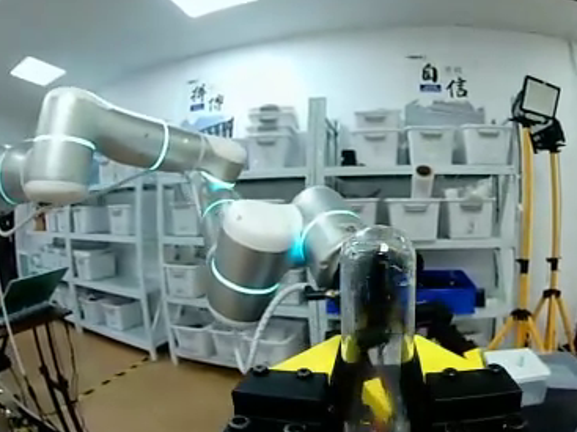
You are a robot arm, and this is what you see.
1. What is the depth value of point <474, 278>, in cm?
204.5
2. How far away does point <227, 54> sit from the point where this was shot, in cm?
276.9
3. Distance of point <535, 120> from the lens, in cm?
133.7
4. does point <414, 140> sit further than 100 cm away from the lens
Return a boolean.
True
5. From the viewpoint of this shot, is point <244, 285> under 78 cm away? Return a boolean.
True
